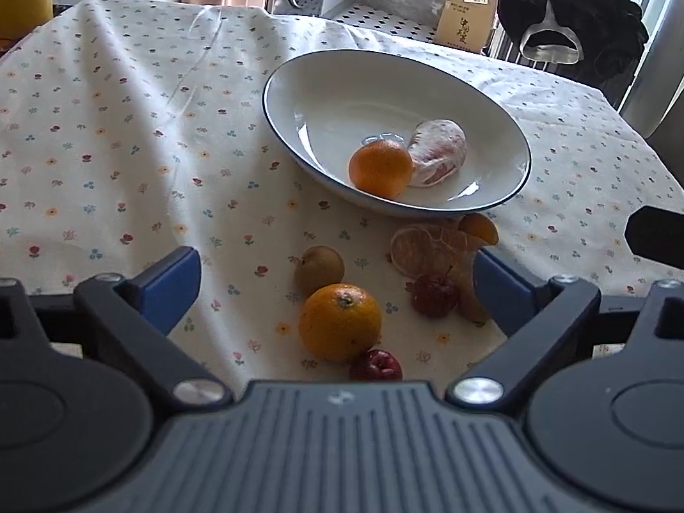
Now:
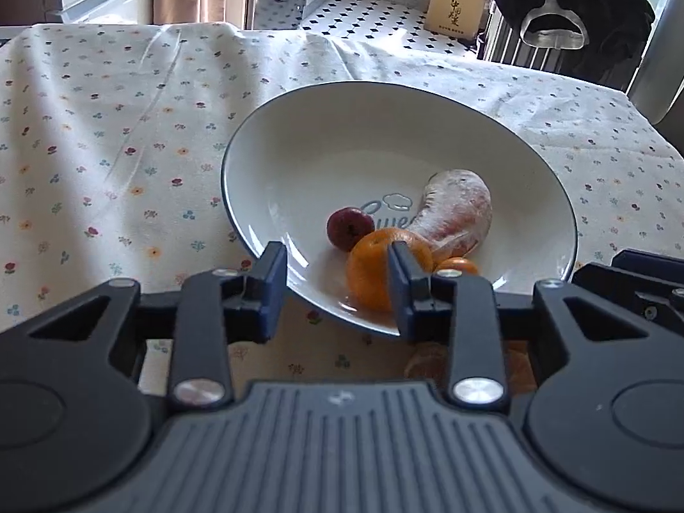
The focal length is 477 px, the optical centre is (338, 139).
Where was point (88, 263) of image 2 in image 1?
[155, 154]
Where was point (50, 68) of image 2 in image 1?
[112, 27]
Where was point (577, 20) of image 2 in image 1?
[573, 36]
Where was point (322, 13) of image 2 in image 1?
[336, 23]
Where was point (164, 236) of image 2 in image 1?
[212, 145]
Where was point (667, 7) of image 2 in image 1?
[661, 29]
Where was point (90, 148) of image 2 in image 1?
[152, 84]
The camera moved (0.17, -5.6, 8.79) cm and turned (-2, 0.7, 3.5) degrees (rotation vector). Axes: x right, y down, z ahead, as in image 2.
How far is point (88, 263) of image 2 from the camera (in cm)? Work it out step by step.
Match in image 1: (155, 154)
Lens distortion: too large to triangulate
Depth ~ 20.9 cm
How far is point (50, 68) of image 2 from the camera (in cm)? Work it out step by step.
Match in image 1: (112, 27)
Lens distortion: too large to triangulate
Depth ~ 35.7 cm
